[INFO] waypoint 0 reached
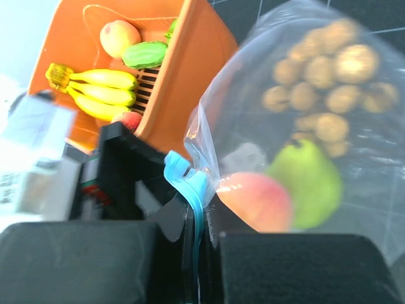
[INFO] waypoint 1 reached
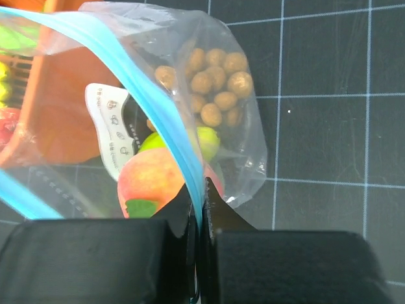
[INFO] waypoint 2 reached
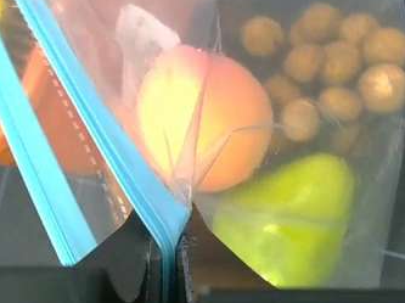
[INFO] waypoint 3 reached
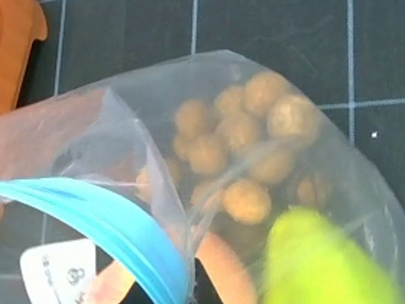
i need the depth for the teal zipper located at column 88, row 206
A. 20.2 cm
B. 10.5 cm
B
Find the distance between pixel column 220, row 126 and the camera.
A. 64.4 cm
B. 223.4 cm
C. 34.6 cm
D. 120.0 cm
C
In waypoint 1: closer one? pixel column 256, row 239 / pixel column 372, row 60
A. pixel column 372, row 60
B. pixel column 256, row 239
B
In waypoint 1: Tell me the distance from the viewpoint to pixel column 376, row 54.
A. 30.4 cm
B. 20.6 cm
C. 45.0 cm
A
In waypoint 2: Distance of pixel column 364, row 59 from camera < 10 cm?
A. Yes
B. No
B
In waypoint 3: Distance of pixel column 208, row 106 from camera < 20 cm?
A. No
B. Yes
A
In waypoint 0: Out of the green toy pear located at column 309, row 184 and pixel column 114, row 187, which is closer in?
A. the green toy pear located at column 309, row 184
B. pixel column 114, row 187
B
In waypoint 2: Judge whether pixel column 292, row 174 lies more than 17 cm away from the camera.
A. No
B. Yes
B
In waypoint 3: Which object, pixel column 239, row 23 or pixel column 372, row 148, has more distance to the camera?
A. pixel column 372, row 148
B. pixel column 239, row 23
B
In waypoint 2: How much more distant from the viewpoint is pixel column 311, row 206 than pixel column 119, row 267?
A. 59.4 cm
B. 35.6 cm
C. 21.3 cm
C
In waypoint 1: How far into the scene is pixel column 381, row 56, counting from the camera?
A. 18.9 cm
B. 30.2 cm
B
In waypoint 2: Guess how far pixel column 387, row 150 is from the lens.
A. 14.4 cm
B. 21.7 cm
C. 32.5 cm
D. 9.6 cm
C
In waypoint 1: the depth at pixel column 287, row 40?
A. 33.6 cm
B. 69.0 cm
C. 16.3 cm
A
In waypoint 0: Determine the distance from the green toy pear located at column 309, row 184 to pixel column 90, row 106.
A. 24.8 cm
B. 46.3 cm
B
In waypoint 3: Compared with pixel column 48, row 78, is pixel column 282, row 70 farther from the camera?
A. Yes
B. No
B
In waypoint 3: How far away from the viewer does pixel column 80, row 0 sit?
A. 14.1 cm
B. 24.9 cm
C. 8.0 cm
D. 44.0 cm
D
